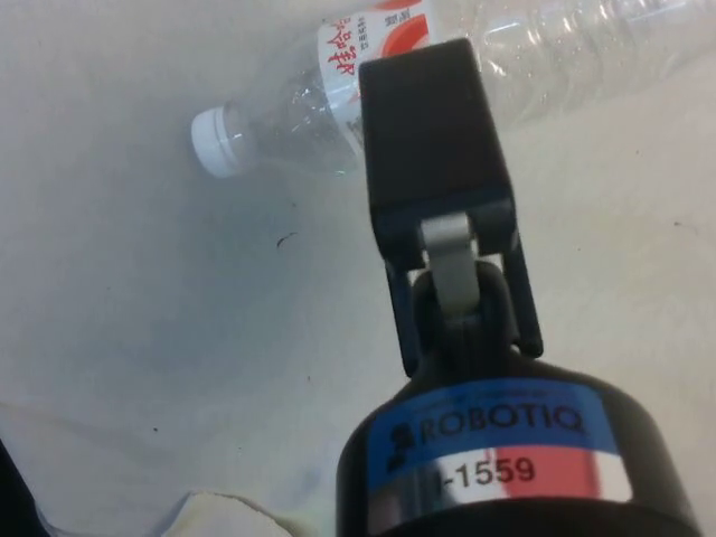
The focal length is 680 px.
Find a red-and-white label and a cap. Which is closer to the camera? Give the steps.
Red-and-white label: at (396, 27), depth ≈ 27.0 cm
Cap: at (225, 156), depth ≈ 31.1 cm
Depths: 27.0 < 31.1
Closer: red-and-white label
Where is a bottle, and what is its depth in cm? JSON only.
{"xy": [553, 56], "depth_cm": 25.9}
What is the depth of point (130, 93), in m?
0.336
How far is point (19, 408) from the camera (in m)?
0.499
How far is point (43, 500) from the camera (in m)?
0.581
